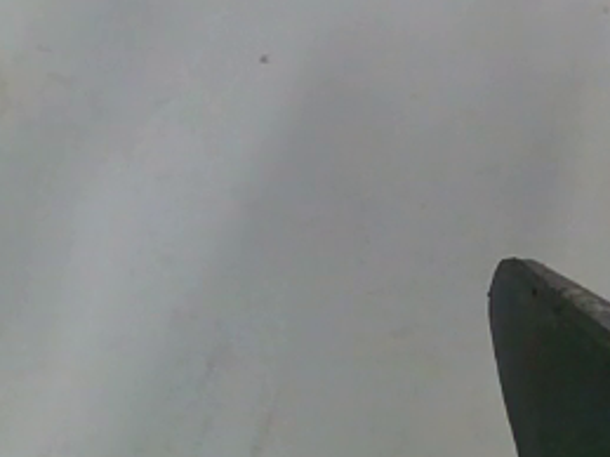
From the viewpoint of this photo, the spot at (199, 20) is 292 millimetres away.
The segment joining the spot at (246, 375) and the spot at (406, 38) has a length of 118 millimetres.
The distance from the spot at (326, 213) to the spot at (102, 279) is 63 millimetres.
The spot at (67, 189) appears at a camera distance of 259 millimetres.
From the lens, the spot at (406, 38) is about 306 millimetres away.
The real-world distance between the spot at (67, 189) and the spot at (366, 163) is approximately 82 millimetres.
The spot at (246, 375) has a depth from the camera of 249 millimetres.
